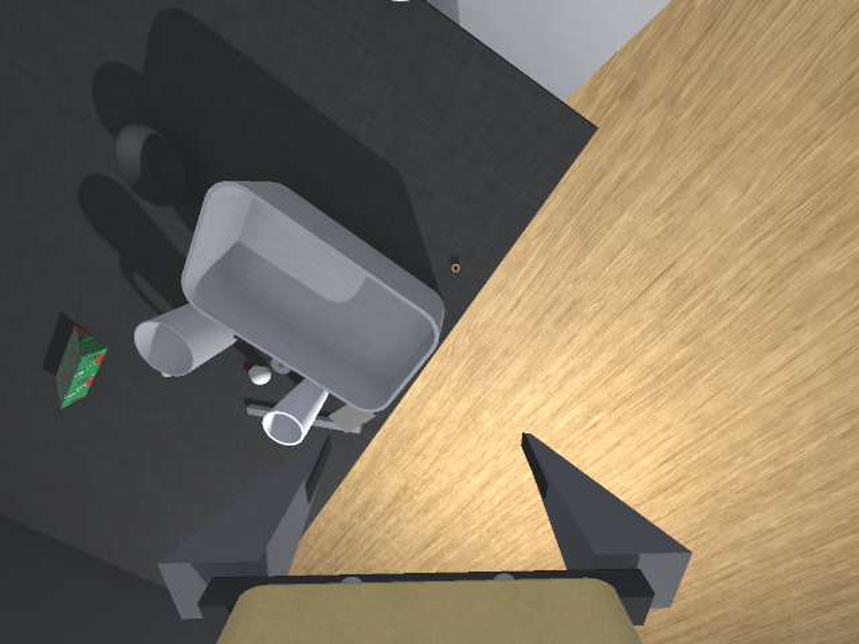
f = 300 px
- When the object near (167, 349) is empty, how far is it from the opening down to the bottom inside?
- 0.08 metres
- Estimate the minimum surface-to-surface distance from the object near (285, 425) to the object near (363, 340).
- 0.06 metres
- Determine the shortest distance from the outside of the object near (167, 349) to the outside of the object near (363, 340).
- 0.04 metres
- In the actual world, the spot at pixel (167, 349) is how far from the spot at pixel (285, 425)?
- 0.20 metres
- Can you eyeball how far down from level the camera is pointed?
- 65 deg
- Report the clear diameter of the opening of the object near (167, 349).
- 0.08 metres
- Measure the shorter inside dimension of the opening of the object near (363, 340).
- 0.17 metres
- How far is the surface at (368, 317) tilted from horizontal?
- 0 deg
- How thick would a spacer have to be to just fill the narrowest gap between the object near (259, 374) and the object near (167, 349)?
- 0.03 metres
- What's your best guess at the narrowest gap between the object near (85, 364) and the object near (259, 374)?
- 0.27 metres
